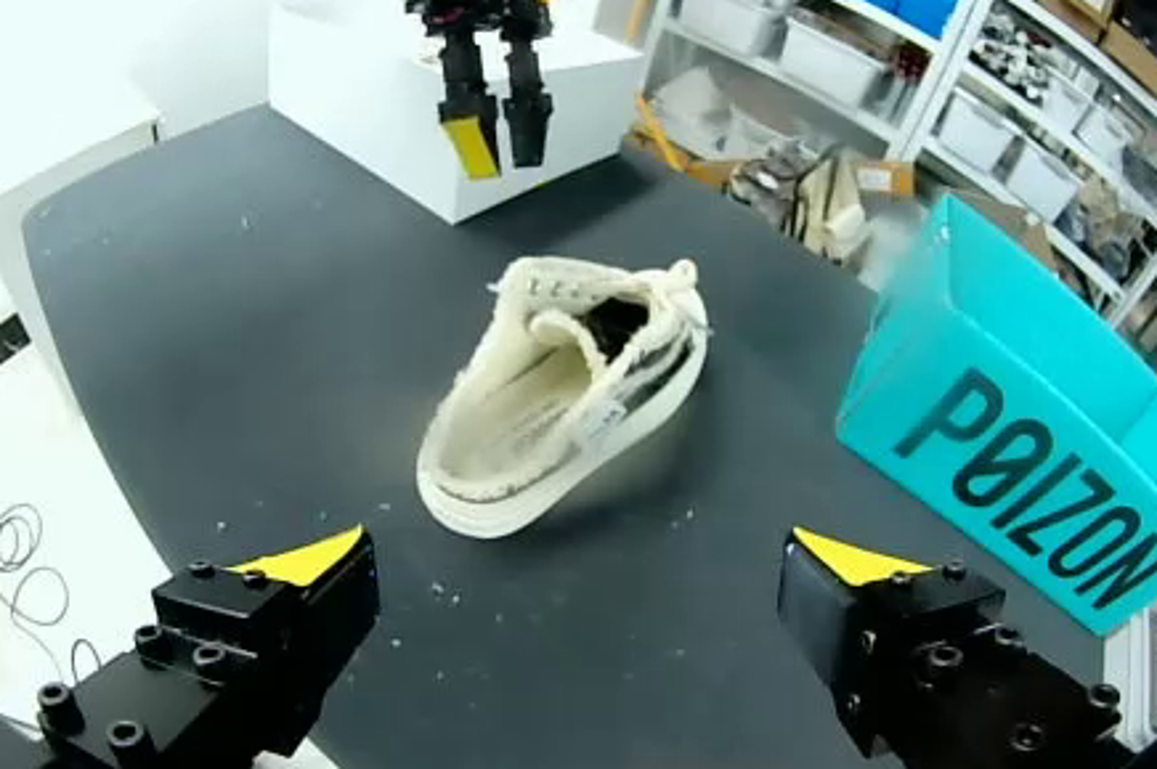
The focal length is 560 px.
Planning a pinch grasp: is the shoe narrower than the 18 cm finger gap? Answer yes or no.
Yes
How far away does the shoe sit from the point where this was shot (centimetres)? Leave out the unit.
35.7
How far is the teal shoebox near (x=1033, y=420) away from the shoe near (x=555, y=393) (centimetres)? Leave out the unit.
35.0
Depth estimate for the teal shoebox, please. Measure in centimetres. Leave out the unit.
30.7
